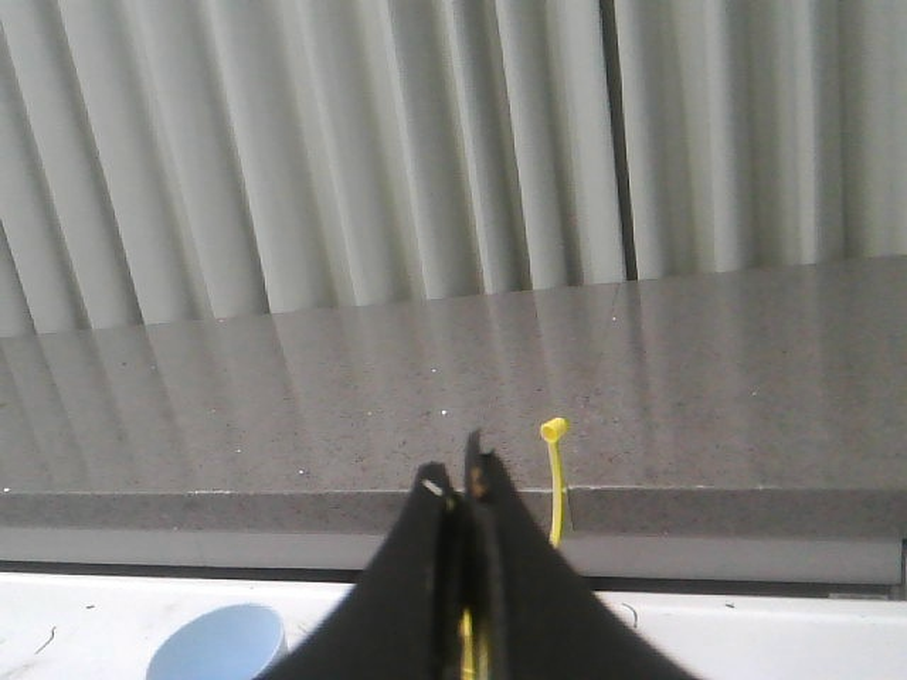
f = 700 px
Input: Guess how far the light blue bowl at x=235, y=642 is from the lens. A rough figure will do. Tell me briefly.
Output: The light blue bowl at x=235, y=642 appears at a camera distance of 415mm.
